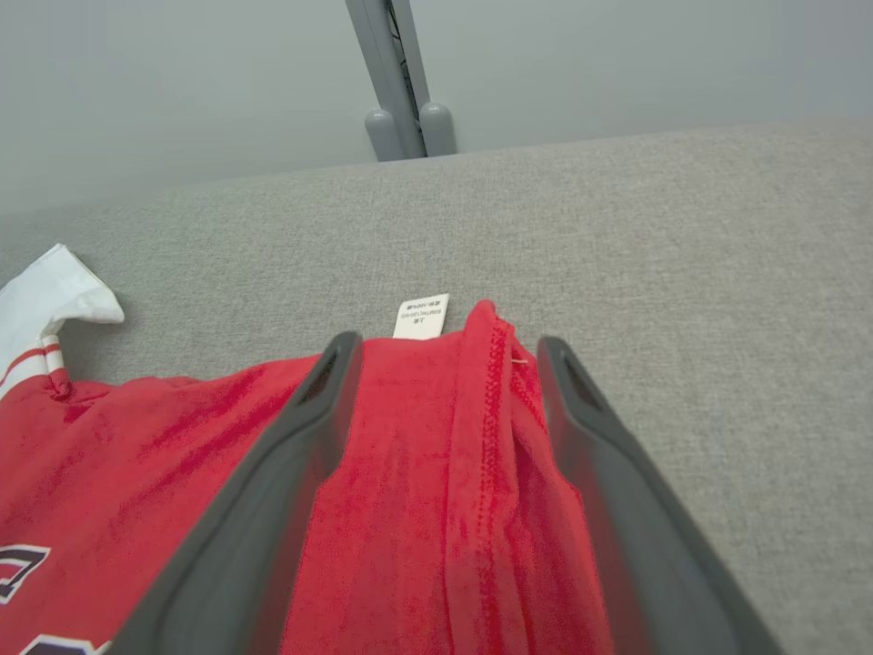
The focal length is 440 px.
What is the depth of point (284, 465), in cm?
7.1
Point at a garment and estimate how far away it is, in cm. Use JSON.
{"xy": [45, 492], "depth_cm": 18.3}
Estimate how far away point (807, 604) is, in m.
0.13
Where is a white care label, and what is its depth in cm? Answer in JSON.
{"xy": [421, 312], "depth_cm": 20.9}
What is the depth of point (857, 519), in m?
0.14
